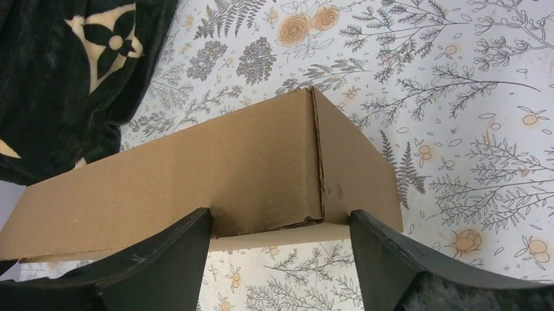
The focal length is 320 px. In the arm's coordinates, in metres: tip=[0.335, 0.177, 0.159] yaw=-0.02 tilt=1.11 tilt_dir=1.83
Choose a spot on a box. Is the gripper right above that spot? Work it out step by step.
Box: at (278, 164)
Going straight down, the gripper lands at: (280, 217)
Error right in the picture ≈ 0.010 m
Error up in the picture ≈ 0.021 m
Picture right, in the arm's axes = (cos(yaw), sin(yaw)) = (cos(-0.02), sin(-0.02)) = (1.000, -0.020)
Picture up, in the arm's axes = (-sin(yaw), cos(yaw)) = (0.020, 1.000)
Move = error right × picture right + error up × picture up = 0.010 × (1.000, -0.020) + 0.021 × (0.020, 1.000) = (0.010, 0.021) m
Target = tip + move = (0.335, 0.177) + (0.010, 0.021) = (0.345, 0.198) m
Length of the move = √(0.010² + 0.021²) = 0.023 m
Lined up (within 0.02 m)? 0.023 ≥ 0.02, so no
